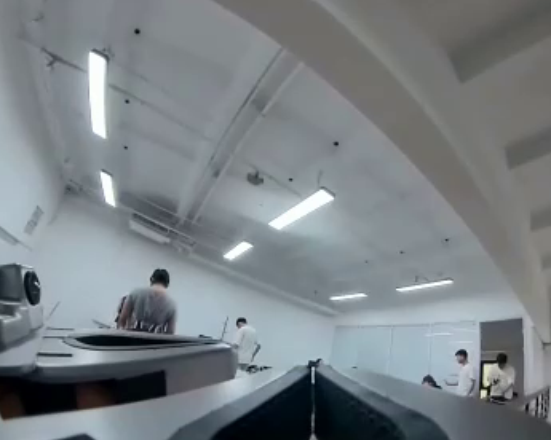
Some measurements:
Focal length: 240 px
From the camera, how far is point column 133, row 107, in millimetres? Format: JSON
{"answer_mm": 3079}
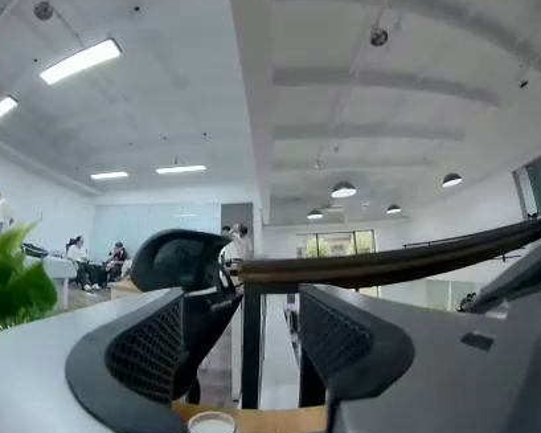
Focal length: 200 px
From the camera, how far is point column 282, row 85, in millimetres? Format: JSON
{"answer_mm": 3019}
